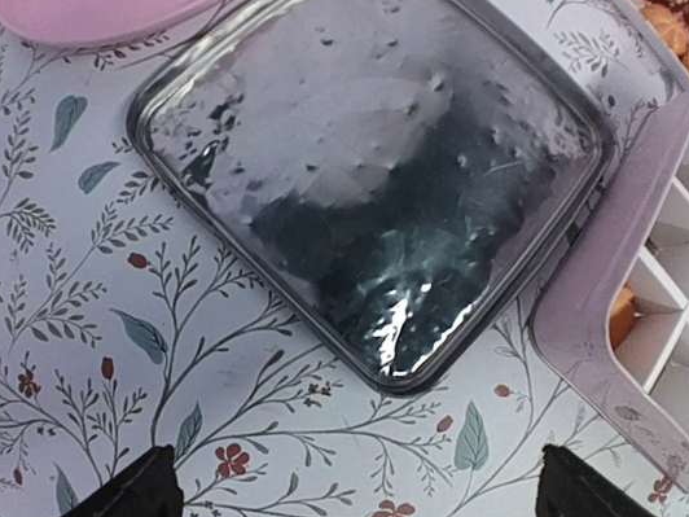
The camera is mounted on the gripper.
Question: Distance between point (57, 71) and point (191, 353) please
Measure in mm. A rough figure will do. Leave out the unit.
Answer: 167

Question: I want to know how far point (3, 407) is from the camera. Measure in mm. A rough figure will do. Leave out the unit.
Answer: 166

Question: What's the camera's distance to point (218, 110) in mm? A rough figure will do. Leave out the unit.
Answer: 192

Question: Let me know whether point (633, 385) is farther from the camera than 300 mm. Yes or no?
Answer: No

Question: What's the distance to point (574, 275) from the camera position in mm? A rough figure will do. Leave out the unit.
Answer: 178

